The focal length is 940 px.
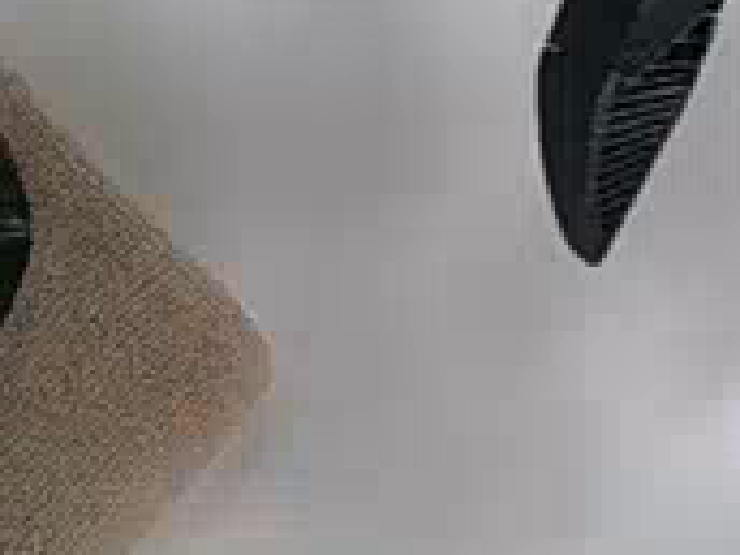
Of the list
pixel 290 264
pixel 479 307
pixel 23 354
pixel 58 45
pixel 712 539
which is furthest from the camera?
pixel 712 539

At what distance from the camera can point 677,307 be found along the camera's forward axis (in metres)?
0.43

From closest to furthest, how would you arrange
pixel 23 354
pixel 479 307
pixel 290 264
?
pixel 23 354
pixel 290 264
pixel 479 307

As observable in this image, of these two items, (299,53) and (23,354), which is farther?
(299,53)

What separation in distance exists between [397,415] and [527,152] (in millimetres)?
131

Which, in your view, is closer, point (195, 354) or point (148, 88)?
point (195, 354)

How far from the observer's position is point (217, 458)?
0.873 feet

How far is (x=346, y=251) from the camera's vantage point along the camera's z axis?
0.31 m

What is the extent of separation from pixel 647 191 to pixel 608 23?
23.1 centimetres

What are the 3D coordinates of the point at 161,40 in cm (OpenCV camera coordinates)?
(-6.4, -7.3, 28.1)

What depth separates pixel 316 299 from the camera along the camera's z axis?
0.30 meters

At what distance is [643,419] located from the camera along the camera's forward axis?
39.5cm

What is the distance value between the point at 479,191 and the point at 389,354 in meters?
0.08

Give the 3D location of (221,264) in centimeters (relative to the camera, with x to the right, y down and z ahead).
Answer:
(-4.5, -0.4, 27.9)

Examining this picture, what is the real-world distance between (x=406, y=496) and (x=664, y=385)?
15.6cm

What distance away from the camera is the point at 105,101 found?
265 mm

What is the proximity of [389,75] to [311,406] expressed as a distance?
0.13m

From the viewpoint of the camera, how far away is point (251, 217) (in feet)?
0.95

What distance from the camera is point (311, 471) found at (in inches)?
11.23

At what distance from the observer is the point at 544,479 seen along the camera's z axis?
0.35 m

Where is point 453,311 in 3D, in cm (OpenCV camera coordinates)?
(2.9, 1.2, 33.7)

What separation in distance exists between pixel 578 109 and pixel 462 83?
0.15 m

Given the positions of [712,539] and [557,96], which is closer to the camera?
[557,96]
